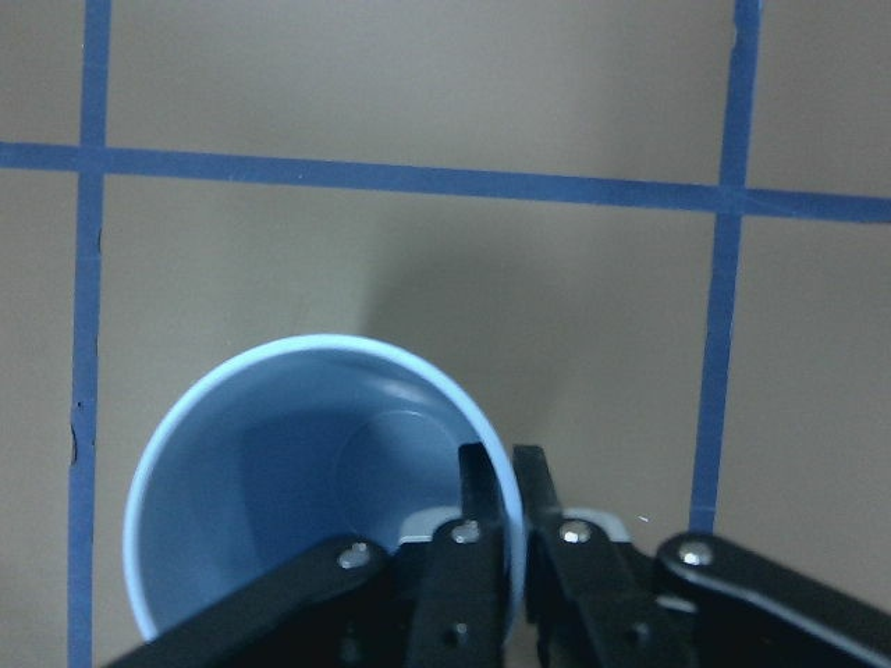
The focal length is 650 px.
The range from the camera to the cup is 21.0 centimeters.
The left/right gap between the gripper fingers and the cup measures 5.8 centimeters left.
